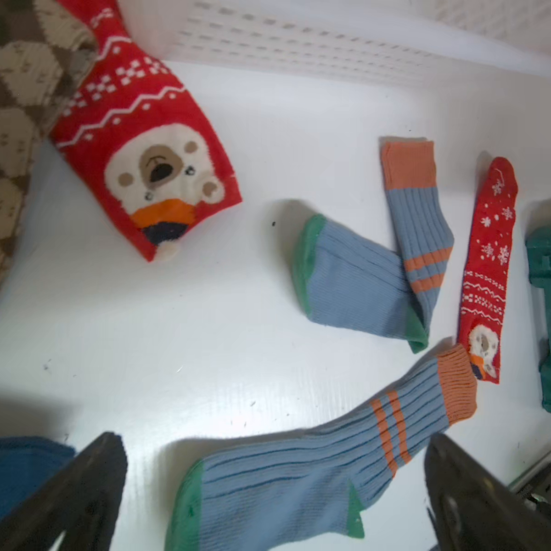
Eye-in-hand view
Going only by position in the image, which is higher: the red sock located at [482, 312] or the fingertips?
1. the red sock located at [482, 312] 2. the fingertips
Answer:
1.
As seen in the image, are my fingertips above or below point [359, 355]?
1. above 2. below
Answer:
2.
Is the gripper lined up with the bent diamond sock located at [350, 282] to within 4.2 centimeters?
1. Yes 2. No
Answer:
2.
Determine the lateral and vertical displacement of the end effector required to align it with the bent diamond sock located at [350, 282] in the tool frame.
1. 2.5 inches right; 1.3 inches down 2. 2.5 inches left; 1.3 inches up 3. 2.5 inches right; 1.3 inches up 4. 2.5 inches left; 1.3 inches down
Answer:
1.
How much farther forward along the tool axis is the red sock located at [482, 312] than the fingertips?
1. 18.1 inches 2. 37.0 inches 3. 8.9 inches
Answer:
3.
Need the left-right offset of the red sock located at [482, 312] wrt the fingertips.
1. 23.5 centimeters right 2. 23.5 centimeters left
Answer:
1.
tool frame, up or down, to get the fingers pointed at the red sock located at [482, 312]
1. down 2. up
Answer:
1.
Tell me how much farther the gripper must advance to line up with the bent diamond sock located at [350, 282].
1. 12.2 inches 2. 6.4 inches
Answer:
2.
